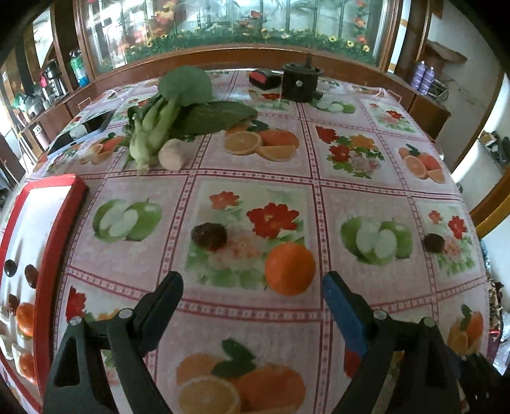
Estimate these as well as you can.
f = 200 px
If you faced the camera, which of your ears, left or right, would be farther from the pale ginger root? left
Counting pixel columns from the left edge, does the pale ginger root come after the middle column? no
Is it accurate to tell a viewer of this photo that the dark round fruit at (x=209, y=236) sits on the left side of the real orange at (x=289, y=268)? yes
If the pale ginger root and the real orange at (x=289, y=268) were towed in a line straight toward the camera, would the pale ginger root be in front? no
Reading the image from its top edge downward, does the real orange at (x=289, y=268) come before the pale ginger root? no
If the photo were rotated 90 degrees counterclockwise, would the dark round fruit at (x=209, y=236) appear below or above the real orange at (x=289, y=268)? below
